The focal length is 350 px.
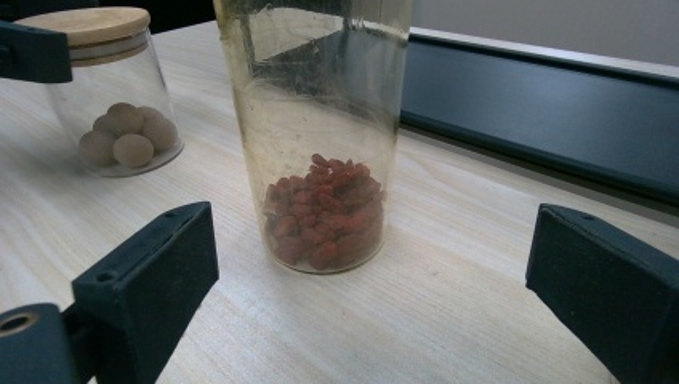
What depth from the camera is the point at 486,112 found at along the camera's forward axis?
10.74 inches

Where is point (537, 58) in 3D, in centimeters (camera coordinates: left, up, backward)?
(-20.3, 13.7, -35.4)

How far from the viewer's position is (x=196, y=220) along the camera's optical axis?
0.082m

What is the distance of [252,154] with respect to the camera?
133mm

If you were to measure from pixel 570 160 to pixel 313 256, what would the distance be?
16.5 centimetres

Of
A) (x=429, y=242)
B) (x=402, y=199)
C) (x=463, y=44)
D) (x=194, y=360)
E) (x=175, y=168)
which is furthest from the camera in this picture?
(x=463, y=44)

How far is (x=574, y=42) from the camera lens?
54.23 inches

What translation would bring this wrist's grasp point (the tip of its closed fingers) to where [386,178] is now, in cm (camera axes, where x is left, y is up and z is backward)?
(-1.1, 1.2, -3.4)

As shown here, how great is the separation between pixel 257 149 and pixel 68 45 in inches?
4.61

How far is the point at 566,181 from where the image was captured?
8.43 inches

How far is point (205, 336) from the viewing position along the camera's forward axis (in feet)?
0.448

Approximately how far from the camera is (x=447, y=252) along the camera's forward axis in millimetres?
170

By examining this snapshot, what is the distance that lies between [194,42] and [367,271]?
1.423ft

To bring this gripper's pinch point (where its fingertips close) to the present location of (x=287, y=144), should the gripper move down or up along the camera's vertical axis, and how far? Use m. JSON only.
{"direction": "up", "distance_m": 0.023}

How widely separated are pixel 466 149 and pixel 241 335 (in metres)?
0.188

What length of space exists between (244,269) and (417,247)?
8.4 centimetres

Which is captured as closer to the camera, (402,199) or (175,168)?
(402,199)

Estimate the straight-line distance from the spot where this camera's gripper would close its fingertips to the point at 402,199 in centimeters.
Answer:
9.5

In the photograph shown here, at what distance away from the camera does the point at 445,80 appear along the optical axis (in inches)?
12.77

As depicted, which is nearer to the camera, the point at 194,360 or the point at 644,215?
the point at 194,360

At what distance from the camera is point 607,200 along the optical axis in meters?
0.199

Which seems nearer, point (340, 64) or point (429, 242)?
point (340, 64)

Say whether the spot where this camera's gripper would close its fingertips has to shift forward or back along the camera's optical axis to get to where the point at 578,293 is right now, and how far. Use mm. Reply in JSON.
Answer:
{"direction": "back", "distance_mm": 38}

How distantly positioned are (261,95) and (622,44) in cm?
168.1

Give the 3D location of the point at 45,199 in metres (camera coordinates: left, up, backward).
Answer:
(0.174, -0.004, -0.205)

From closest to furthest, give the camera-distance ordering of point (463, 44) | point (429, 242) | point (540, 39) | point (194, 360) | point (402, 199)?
point (194, 360), point (429, 242), point (402, 199), point (463, 44), point (540, 39)

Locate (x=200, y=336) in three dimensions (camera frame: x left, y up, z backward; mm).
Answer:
(54, -57, -137)
